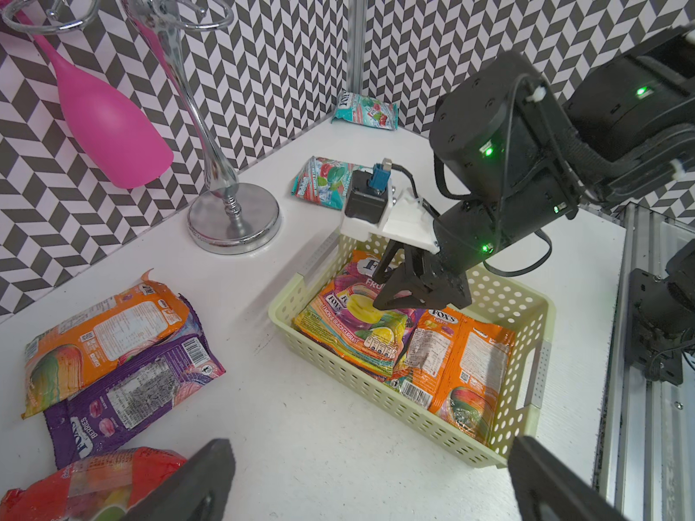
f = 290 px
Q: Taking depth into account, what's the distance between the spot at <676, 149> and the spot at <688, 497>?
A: The distance of the spot at <676, 149> from the spot at <688, 497> is about 15.4 inches.
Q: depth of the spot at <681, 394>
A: Seen from the camera, the spot at <681, 394> lies at a depth of 14.6 inches.
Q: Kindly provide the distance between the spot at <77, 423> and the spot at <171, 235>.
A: The direct distance between the spot at <77, 423> and the spot at <171, 235> works out to 10.6 inches.
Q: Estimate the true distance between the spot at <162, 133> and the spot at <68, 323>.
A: The spot at <68, 323> lies at a distance from the spot at <162, 133> of about 11.0 inches.
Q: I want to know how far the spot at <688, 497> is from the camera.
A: The camera depth at the spot at <688, 497> is 11.9 inches.
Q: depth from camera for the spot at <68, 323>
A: Looking through the camera, the spot at <68, 323> is about 13.9 inches away.
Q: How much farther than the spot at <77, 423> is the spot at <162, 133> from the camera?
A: Along the optical axis, the spot at <162, 133> is offset behind the spot at <77, 423> by 6.4 inches.
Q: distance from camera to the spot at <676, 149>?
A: From the viewpoint of this photo, the spot at <676, 149> is 6.7 inches away.
